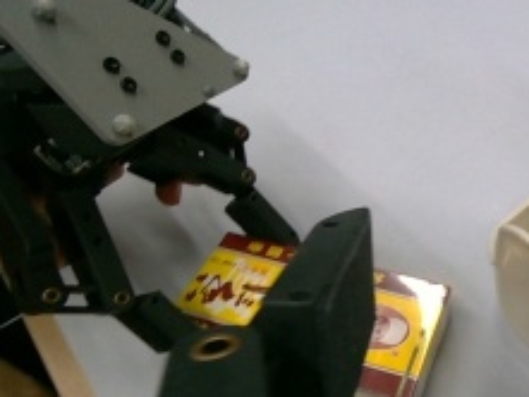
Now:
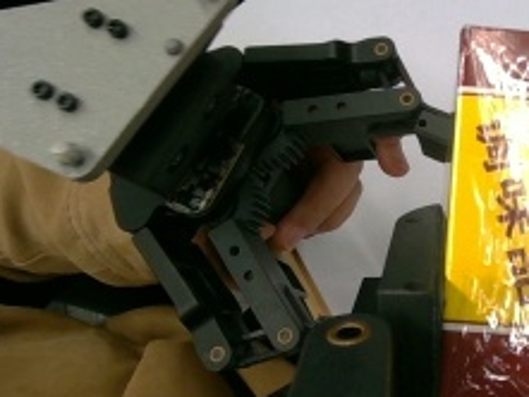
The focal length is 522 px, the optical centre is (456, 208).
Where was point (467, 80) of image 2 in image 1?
moved
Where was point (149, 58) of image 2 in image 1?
moved
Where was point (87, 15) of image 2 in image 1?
moved
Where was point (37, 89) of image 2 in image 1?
moved
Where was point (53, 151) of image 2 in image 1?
moved
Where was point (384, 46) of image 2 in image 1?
moved
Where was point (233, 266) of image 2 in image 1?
moved
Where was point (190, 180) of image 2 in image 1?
moved
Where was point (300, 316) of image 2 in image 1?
moved
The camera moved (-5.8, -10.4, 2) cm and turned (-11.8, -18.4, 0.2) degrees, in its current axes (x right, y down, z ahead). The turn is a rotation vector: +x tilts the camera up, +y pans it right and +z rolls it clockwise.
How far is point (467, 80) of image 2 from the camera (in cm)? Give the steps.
In image 1: it moved, so can't triangulate
Depth ≈ 9.7 cm
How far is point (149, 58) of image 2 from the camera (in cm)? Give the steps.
In image 1: it moved, so can't triangulate
Depth ≈ 12.9 cm
